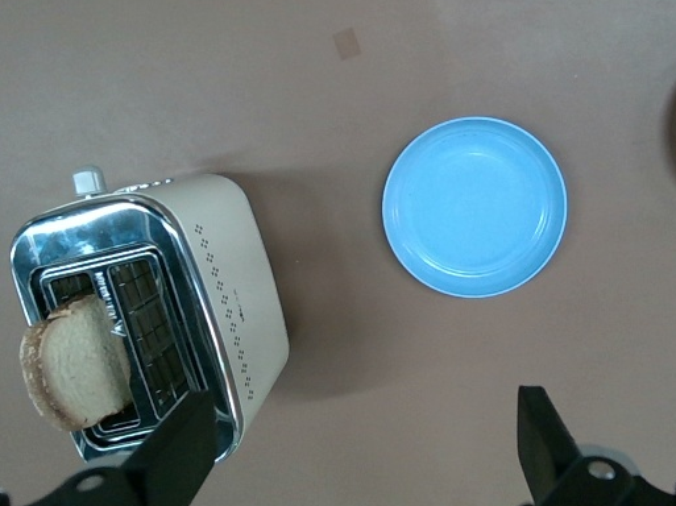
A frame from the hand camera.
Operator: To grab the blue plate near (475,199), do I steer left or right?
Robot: right
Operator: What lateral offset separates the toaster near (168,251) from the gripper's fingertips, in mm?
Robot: left 177 millimeters
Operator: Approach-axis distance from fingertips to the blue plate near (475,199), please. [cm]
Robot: about 40.4 centimeters
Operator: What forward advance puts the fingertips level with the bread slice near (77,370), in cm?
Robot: about 22.8 centimeters
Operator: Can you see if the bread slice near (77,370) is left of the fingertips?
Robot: yes
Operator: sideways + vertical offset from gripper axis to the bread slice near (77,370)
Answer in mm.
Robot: left 247 millimeters, down 90 millimeters
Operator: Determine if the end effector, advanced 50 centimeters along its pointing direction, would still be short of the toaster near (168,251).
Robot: no
